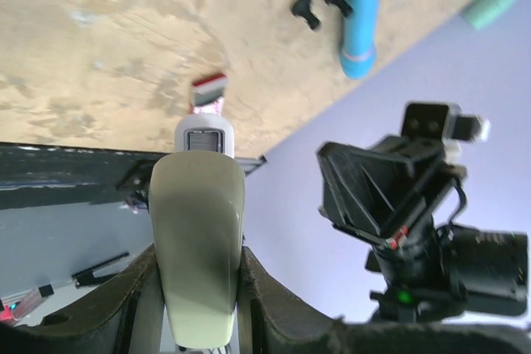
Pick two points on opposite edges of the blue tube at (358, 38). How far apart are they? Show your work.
Real size ≈ 3.6 cm
Opposite edges: (342, 38), (373, 39)
Size in pixels = √((373 - 342)² + (39 - 38)²) = 31 px
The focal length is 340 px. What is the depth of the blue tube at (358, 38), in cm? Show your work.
Distance from the camera = focal length · real size / size in pixels = 340 · 3.6 / 31 = 39.5 cm
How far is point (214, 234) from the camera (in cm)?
10.6
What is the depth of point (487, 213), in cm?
58.3
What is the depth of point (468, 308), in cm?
30.7
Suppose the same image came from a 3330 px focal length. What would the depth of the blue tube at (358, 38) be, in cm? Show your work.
Distance from the camera = focal length · real size / size in pixels = 3330 · 3.6 / 31 = 386.7 cm
